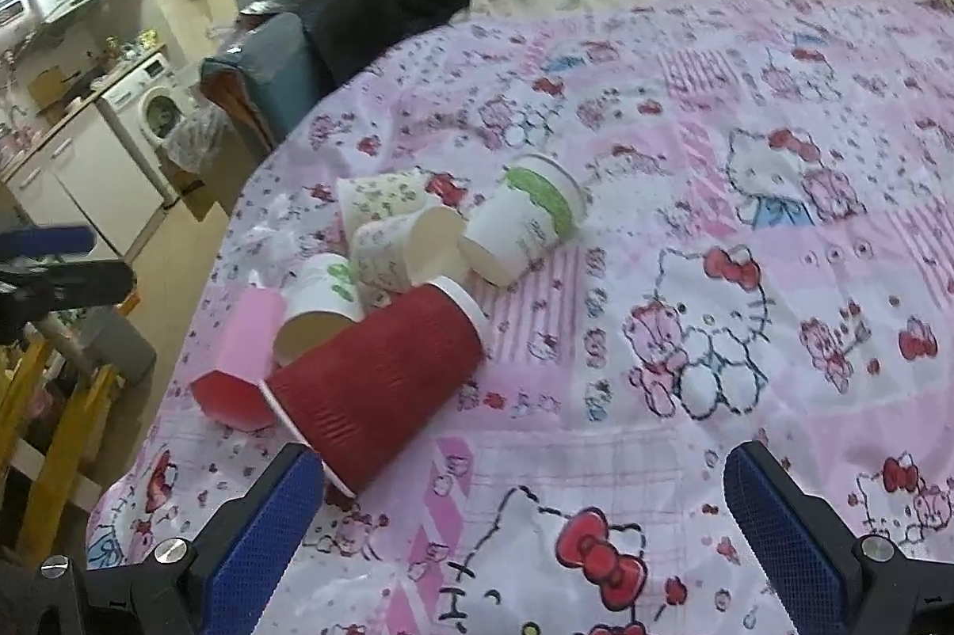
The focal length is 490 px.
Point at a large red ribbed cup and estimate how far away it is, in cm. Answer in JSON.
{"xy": [355, 397], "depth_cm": 24.6}
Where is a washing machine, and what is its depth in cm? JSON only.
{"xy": [148, 100], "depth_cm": 198.9}
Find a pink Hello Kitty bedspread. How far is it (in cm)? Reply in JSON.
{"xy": [830, 255], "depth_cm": 29.7}
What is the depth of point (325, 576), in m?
0.232
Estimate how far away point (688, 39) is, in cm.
55.6
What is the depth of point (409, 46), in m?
0.631
